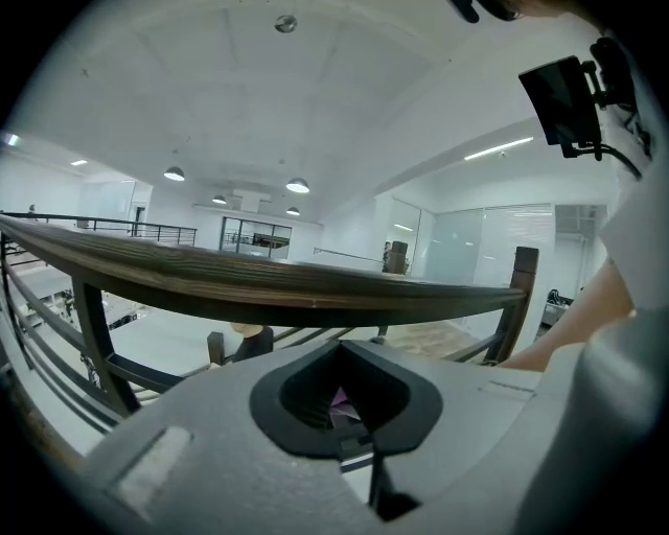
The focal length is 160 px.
### If I'm looking through this camera, how far away is the surface at (440, 274), in m? Digits only.
3.02

### I'd like the distance from the camera to the surface at (430, 231). I need it in m. Digits only.
3.30

### Which is nearer in depth, the surface at (192, 214) or the surface at (419, 212)?
surface at (419, 212)

### How far off is the surface at (434, 225) from whoever took this picture, in m? Digits only.
3.28

### What's the depth to the surface at (218, 323), in m? Digits only.
1.42

### What's the straight distance from the surface at (192, 214) over to the surface at (465, 206), in m? Digits only.
9.25

### I need to know: is the surface at (465, 206) over 5.3 metres from the camera?
Nope

### Please estimate how far the surface at (434, 225) lies from the surface at (419, 212). I need it in m. Digits only.
0.49

